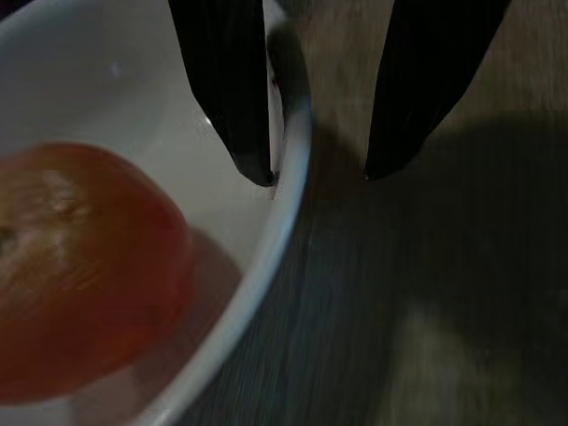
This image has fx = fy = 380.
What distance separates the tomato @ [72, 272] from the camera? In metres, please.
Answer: 0.076 metres.
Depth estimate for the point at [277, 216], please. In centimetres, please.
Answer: 7.2 centimetres.
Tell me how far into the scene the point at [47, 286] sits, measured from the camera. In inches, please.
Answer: 2.9 inches.
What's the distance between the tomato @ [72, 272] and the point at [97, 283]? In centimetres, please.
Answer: 0.5 centimetres.
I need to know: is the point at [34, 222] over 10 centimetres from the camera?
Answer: No.
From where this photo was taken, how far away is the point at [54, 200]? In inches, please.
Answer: 3.1 inches.
